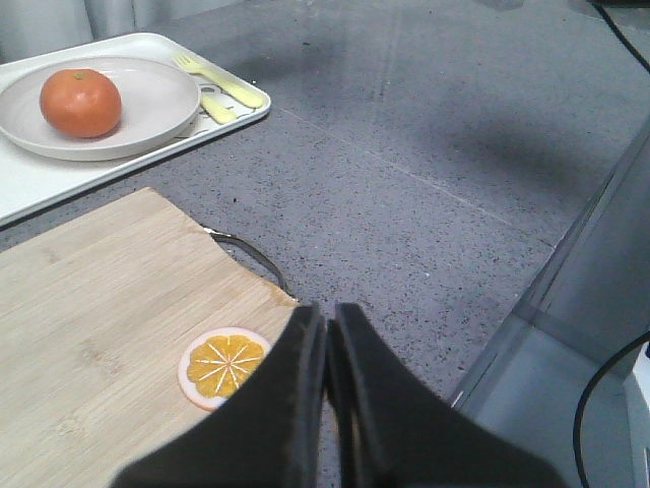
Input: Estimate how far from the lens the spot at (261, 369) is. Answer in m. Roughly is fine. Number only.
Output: 0.09
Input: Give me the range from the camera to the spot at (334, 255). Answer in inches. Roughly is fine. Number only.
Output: 16
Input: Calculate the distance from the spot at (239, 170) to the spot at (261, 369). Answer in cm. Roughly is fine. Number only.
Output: 41
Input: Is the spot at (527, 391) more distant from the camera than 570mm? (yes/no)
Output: yes
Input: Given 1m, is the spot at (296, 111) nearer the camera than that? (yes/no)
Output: yes
